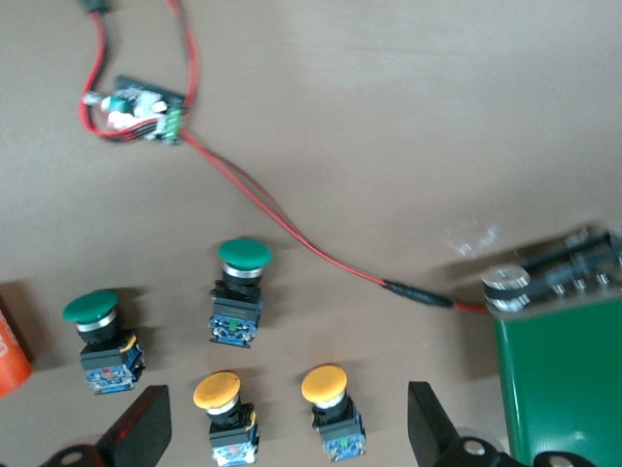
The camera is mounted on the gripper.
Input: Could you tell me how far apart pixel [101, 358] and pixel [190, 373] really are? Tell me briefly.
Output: The distance is about 0.075m.
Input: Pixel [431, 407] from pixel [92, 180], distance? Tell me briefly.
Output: It comes to 0.282m.
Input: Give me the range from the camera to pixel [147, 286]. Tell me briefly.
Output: Roughly 0.327m from the viewpoint.
